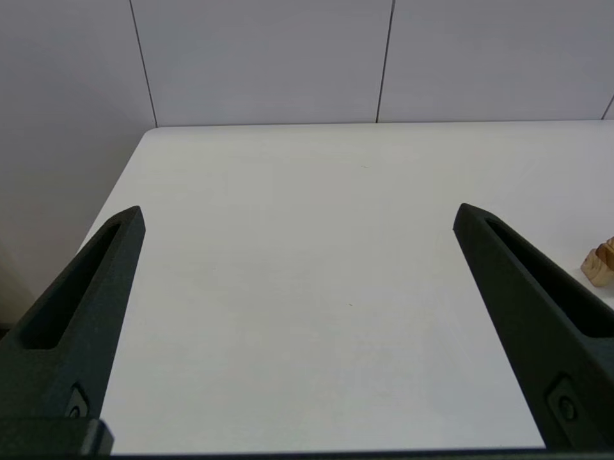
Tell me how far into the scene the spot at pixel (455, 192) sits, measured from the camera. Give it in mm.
581 mm
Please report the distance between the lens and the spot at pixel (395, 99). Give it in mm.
720 mm
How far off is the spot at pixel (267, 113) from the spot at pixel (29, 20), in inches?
15 in
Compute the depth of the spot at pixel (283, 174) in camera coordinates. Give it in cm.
61 cm
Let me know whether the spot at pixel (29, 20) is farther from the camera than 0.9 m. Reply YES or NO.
NO
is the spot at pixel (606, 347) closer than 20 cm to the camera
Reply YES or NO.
YES
